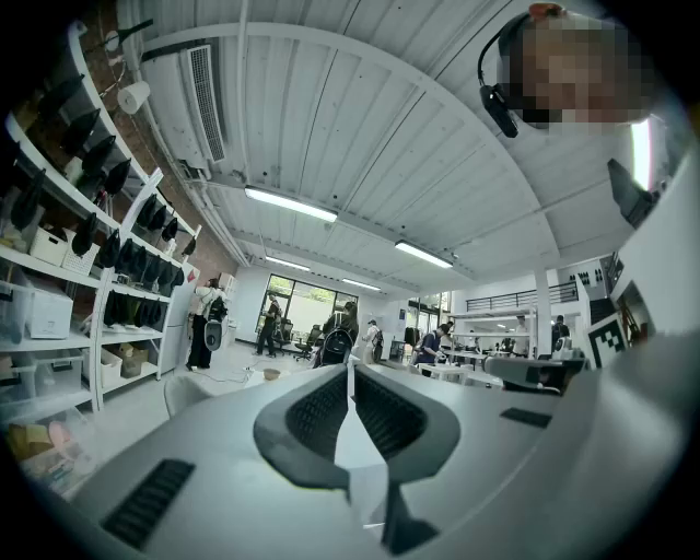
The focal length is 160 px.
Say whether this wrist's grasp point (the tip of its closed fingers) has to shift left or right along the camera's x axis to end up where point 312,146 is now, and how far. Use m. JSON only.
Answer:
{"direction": "left", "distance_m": 0.422}

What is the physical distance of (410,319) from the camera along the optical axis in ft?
17.146

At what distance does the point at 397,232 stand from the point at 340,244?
1358mm

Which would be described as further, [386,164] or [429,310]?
[429,310]

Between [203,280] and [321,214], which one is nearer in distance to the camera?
[321,214]

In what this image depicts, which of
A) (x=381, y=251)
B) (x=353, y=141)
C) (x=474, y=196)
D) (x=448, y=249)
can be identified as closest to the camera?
(x=353, y=141)

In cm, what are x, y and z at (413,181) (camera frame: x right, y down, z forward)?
(77.8, -121.2, 173.7)

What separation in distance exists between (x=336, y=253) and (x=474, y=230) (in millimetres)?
3046

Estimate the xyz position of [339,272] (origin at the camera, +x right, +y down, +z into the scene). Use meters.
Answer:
(-0.310, -0.266, 5.185)

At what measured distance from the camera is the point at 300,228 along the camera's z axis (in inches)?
129.83

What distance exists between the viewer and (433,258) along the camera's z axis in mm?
2666

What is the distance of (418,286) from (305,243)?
12.088 feet

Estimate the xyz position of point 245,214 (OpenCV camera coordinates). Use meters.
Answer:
(-2.227, -1.428, 3.064)

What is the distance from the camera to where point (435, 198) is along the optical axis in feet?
6.208

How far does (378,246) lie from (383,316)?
2683 millimetres

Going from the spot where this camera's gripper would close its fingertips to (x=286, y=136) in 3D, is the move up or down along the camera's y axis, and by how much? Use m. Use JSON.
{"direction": "up", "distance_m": 1.653}

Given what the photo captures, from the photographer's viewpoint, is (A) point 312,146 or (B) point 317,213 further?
(B) point 317,213

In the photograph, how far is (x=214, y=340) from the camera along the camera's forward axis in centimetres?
222.4

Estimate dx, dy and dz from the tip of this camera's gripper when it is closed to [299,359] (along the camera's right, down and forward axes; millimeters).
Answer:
(-1583, 2399, 4668)

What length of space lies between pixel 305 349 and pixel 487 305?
6.875 m

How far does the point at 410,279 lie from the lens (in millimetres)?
4833

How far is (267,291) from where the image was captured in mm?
5034

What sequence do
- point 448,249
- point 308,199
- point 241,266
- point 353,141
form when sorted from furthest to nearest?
point 241,266 > point 448,249 > point 308,199 > point 353,141

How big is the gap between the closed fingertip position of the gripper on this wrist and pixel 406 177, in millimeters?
2169

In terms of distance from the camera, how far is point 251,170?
1892 millimetres

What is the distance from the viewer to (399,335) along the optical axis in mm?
5279

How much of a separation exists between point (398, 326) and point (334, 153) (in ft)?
16.741
